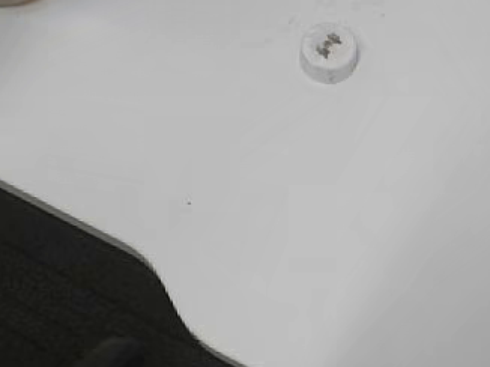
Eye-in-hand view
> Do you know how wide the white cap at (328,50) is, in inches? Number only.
1.2
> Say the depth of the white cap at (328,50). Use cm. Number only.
38.0
